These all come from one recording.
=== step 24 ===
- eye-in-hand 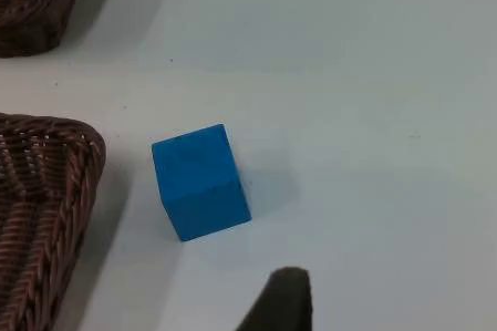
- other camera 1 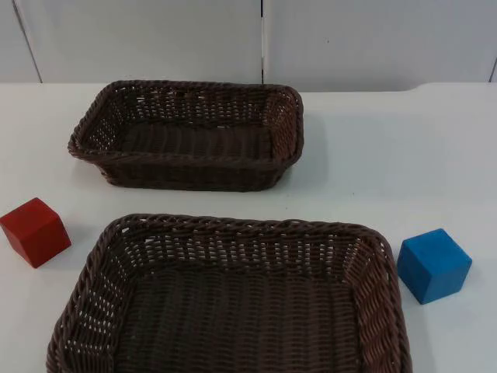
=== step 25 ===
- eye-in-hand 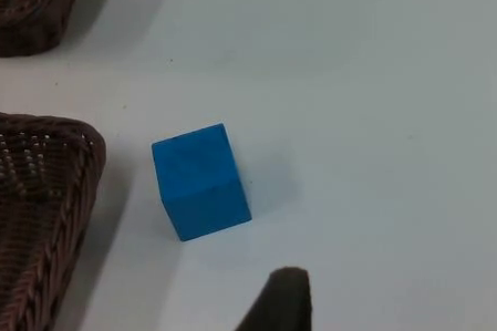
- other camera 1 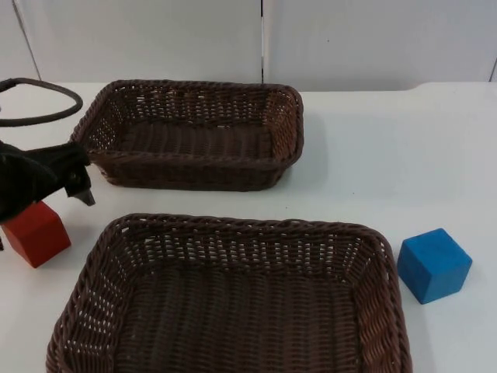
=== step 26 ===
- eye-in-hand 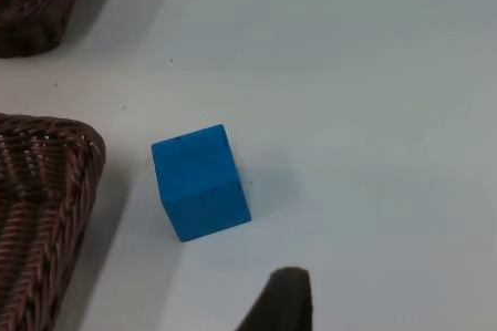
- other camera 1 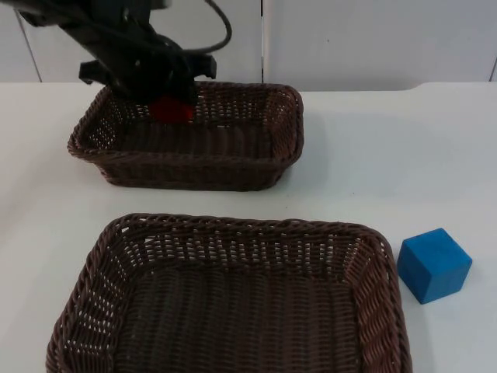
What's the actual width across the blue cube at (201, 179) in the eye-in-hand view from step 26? 4.9 cm
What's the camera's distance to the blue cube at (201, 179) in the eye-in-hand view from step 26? 41.8 cm
